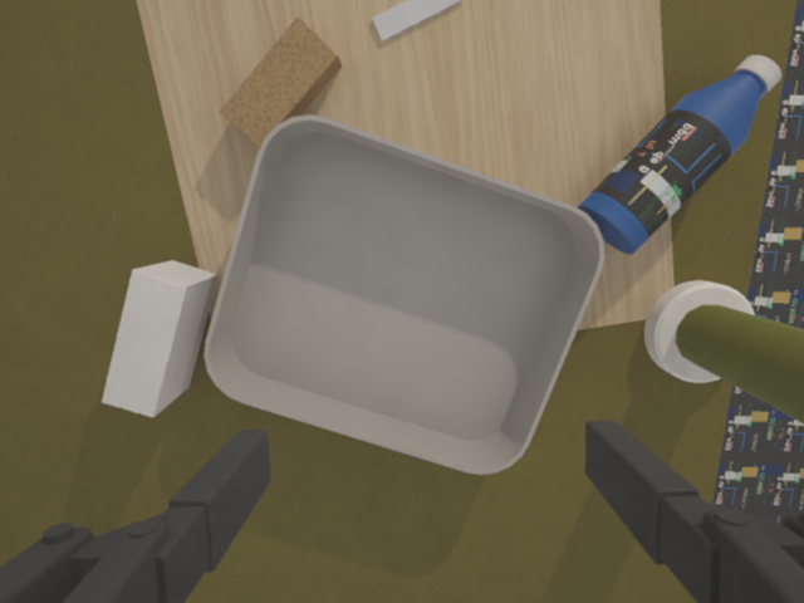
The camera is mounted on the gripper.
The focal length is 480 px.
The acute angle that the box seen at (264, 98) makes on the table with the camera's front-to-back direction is 47 degrees.
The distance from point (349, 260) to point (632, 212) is 22.9 cm.
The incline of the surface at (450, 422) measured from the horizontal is 0 degrees.
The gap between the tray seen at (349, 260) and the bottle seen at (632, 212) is 0.8 cm.
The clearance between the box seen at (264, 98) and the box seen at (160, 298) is 11.5 cm.
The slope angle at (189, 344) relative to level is 90 degrees.
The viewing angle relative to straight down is 11 degrees.
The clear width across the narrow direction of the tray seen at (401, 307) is 22.4 cm.
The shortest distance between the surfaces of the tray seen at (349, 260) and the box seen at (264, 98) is 0.6 cm.
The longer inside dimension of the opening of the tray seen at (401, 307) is 26.7 cm.
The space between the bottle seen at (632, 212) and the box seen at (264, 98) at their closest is 22.3 cm.
